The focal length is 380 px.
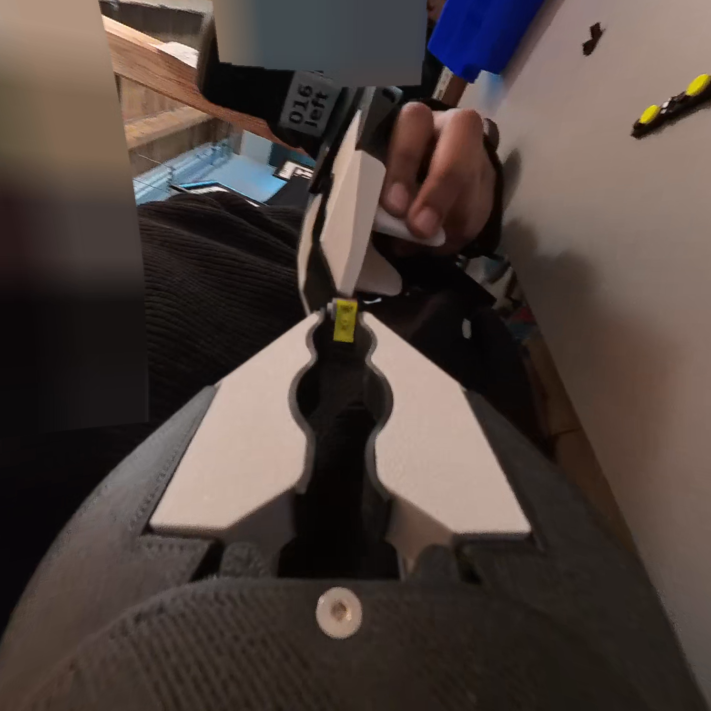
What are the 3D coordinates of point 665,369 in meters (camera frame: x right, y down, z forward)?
(0.111, 0.004, 0.142)

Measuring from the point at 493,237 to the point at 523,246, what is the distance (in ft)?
0.147

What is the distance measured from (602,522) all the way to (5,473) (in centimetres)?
25.3

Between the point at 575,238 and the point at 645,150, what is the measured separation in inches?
1.91

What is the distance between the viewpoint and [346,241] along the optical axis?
0.151 meters

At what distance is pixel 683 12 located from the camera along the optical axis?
0.202 metres

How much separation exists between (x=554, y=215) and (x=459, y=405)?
21.9 centimetres

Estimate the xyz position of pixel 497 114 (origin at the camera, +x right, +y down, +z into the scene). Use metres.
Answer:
(0.168, -0.288, 0.457)

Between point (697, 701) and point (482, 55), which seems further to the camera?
point (482, 55)

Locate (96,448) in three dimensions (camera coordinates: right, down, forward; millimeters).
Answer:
(-144, 51, 208)

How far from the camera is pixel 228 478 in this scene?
0.236ft

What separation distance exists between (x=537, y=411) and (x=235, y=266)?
0.219m

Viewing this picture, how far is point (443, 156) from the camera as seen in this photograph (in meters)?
0.179

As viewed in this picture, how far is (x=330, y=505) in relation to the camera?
0.664 ft

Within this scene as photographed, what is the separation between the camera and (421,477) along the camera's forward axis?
0.073m

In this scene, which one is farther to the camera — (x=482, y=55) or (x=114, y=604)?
(x=482, y=55)

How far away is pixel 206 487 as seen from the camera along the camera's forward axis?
2.75 inches

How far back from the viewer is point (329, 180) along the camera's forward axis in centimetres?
22.1

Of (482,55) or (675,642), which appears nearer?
(675,642)

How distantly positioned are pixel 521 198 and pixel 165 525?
13.17 inches

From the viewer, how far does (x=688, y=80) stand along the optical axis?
7.15 inches
